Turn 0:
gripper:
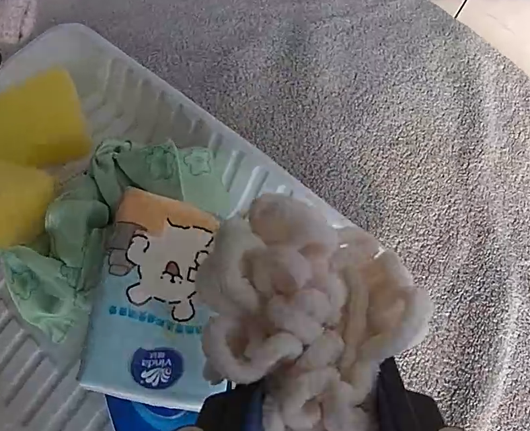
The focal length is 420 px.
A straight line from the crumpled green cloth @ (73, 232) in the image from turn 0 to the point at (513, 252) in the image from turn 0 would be 24.7 cm long.
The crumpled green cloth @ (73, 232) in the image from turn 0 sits 15.9 cm from the camera.
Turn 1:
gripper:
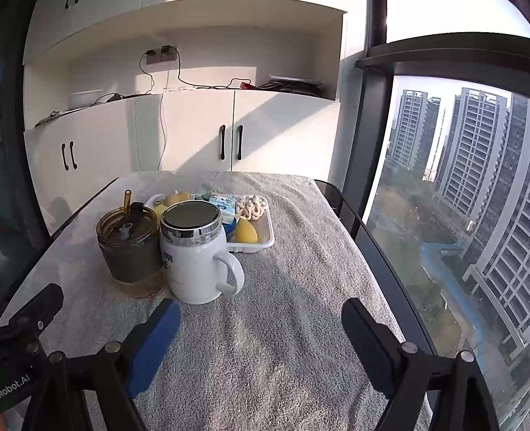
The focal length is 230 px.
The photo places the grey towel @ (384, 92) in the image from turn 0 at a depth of 27.0 cm.
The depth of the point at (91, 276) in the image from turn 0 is 15.6 cm.
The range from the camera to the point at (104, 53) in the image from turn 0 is 22.5 cm.
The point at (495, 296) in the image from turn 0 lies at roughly 20.9 cm from the camera.
